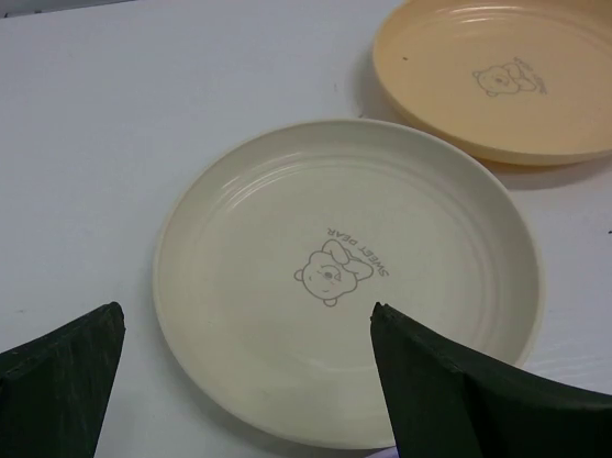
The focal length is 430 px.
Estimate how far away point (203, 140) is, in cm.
31.7
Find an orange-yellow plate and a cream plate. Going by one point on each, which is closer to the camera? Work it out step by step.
Orange-yellow plate: pixel (501, 78), depth ~ 31.4 cm
Cream plate: pixel (348, 275), depth ~ 24.1 cm
Comparison: 24.1 < 31.4
Answer: cream plate
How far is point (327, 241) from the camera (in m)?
0.25
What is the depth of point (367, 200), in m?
0.27
